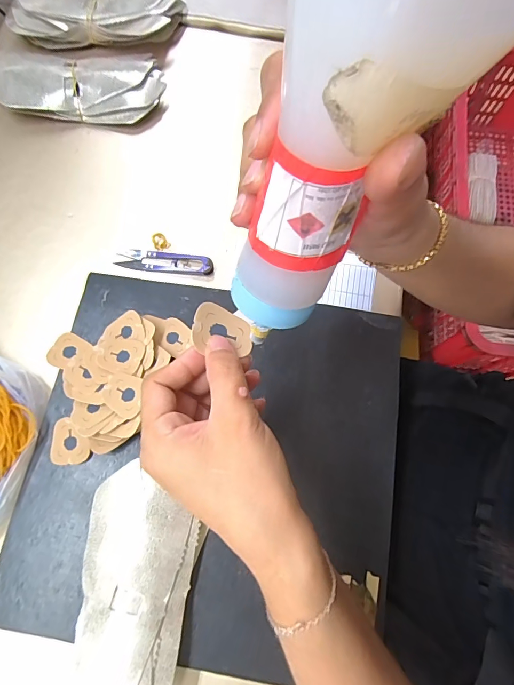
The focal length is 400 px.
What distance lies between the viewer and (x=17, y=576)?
12.03 inches

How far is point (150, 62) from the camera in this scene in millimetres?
454

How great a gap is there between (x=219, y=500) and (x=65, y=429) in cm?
20.6

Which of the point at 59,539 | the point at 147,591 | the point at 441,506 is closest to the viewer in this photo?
the point at 147,591

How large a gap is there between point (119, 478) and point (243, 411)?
16.3cm

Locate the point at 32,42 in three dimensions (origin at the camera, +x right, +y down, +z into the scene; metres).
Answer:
(-0.267, -0.357, 0.465)

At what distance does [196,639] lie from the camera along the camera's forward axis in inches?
11.89

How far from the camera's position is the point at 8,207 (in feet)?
1.372

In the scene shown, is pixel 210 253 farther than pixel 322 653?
Yes

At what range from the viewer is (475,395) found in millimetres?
413

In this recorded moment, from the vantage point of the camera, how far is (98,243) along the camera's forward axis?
16.19 inches

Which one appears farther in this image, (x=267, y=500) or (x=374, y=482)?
(x=374, y=482)

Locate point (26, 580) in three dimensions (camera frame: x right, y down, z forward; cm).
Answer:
(-17.9, 18.5, 30.5)

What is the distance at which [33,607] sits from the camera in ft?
0.986

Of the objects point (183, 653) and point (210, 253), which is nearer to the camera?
point (183, 653)

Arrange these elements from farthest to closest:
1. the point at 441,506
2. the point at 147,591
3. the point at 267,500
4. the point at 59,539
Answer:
the point at 441,506 → the point at 59,539 → the point at 147,591 → the point at 267,500

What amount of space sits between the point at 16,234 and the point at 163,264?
158 millimetres

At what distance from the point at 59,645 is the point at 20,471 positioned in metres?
0.132

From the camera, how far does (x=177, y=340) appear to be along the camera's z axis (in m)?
0.360

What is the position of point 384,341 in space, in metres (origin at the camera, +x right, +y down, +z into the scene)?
(0.119, -0.001, 0.373)

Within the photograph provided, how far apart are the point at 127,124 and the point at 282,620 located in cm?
48.8

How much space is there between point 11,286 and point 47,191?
0.115 metres

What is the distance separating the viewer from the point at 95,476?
0.328 metres
